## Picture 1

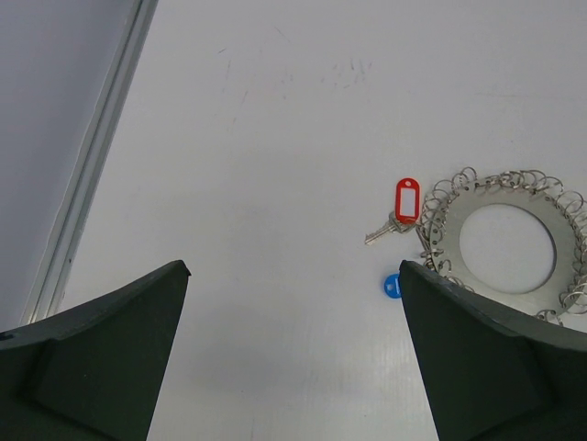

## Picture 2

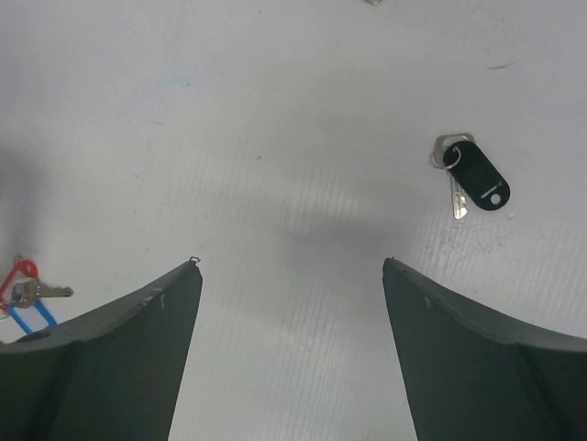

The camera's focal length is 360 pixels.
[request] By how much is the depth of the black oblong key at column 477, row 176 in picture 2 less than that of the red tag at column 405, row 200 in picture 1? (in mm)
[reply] 131 mm.
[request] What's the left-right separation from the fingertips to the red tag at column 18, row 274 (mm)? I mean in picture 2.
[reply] 232 mm to the left.
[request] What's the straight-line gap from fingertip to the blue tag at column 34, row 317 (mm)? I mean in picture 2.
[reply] 271 mm.
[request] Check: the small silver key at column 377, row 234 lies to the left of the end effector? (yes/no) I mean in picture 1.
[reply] No.
